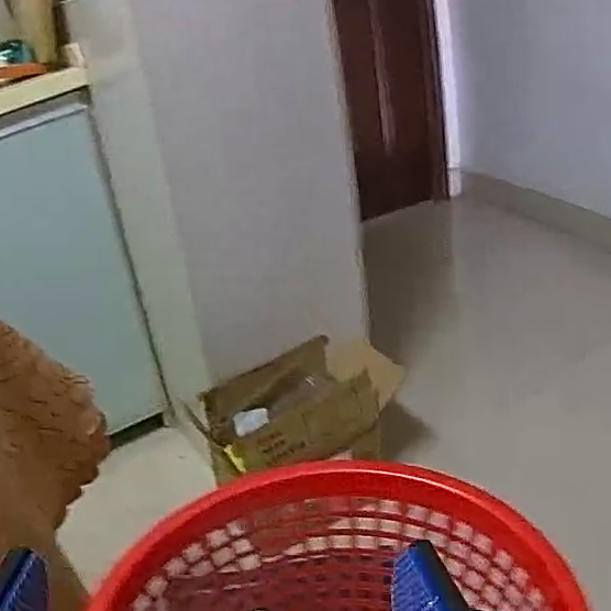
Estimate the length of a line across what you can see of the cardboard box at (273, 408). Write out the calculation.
Real size ≈ 34.1 cm
Endpoints: (194, 421), (398, 389)
Size in the image = √((398 - 194)² + (421 - 389)²) = 206 px
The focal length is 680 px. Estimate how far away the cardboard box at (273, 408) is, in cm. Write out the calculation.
Depth = focal length × real size / size in the image = 680 × 34.1 / 206 = 112.6 cm
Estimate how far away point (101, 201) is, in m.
1.152
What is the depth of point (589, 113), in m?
1.647
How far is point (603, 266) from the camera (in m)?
1.694
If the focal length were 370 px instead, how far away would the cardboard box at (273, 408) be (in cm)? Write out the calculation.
Depth = focal length × real size / size in the image = 370 × 34.1 / 206 = 61.2 cm
